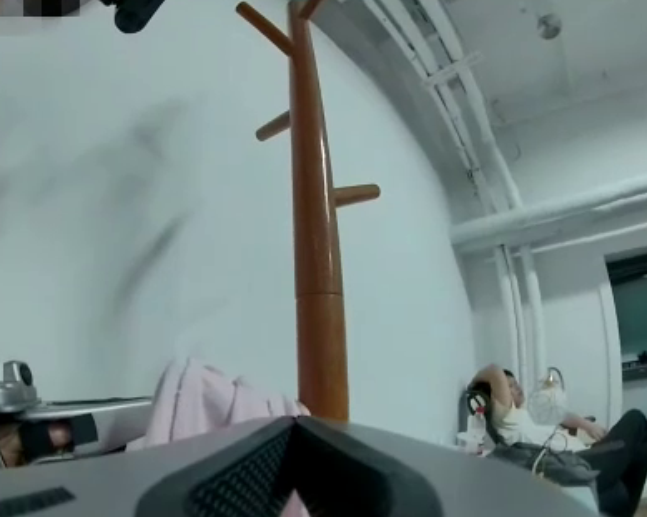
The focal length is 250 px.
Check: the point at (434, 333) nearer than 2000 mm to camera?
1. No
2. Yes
2
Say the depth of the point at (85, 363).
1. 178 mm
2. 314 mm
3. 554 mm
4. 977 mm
1
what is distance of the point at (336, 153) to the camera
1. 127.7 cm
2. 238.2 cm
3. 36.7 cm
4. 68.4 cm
4
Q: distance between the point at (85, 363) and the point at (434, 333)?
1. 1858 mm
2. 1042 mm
2
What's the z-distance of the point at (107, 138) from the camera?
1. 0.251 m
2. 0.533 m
1
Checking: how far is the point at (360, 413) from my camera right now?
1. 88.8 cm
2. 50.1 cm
2
